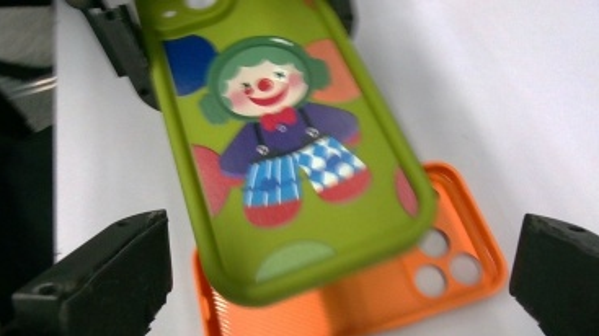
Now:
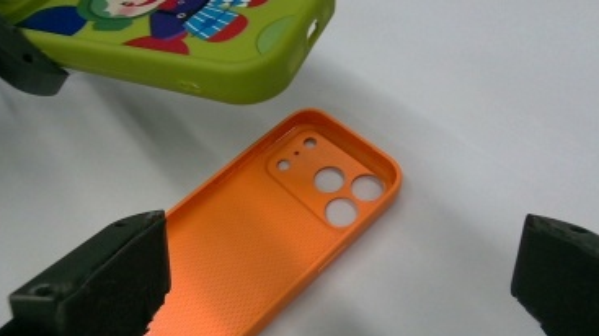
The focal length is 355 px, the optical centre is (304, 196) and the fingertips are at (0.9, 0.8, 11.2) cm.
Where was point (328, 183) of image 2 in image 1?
[431, 246]
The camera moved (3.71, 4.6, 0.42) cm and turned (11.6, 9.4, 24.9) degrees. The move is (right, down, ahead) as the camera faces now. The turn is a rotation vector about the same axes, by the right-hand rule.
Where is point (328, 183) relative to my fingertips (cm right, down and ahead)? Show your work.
Match in image 1: (431, 246)
Lens distortion: small
Without the rotation = (431, 246) rotated by (-11.6, -9.4, -24.9) degrees = (397, 270)
Shift in y = 270 - 183 = 87 px
Pixels from centre = 270 - 196 = 74 px
Depth = (focal length * move down - pixels from centre * move ahead) / shift = (355 * 4.6 - 74 * 0.42) / 87 = (1633 - 31.08) / 87 = 1601.92 / 87 = 18.4 cm
Right of the camera = (x - centre x) * depth / focal length = (328 - 304) * 18.4 / 355 = 1.2 cm
Down from the camera = (y - centre y) * depth / focal length = (183 - 196) * 18.4 / 355 = -0.7 cm
Offset = (right, down, depth) - fingertips = (1.2, -0.7, 18.4) - (0.9, 0.8, 11.2) = (0.3, -1.5, 7.2) cm
If I closed now, would that point be between the fingertips? no
